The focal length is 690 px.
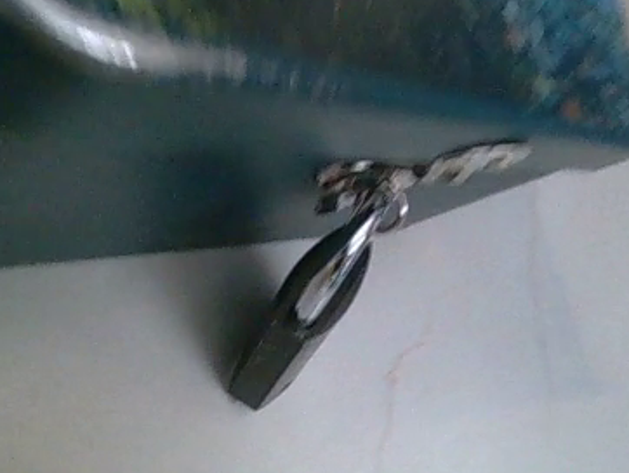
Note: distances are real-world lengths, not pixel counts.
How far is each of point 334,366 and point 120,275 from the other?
6.2 cm

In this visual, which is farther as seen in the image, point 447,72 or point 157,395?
point 157,395

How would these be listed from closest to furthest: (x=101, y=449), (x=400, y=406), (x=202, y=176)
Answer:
(x=202, y=176) < (x=101, y=449) < (x=400, y=406)

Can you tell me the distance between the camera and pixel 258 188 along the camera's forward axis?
0.097 m

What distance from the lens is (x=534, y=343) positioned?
0.258 m

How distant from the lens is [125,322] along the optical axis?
0.126 metres

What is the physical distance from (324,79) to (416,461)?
14.2cm

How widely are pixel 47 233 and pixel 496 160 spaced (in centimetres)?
7.0

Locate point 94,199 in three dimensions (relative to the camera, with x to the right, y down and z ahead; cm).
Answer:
(-2.6, -0.4, 8.0)

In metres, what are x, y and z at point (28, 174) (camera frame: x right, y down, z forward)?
(-0.027, -0.006, 0.066)

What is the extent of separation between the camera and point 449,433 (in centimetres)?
19.6

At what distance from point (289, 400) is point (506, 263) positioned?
0.443 feet

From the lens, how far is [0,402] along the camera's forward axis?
10.5 cm

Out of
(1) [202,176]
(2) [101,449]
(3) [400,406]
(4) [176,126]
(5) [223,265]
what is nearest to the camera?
(4) [176,126]

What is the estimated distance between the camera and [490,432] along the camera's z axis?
215 millimetres

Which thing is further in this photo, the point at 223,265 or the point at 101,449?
the point at 223,265

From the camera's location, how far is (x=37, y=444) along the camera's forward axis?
10.7cm

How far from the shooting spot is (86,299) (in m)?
0.121

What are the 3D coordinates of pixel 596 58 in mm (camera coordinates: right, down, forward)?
(58, -36, 140)

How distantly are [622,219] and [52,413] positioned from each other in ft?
1.193

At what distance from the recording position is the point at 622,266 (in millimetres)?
371

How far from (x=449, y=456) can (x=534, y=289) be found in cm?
10.1

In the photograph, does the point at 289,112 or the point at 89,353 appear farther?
the point at 89,353
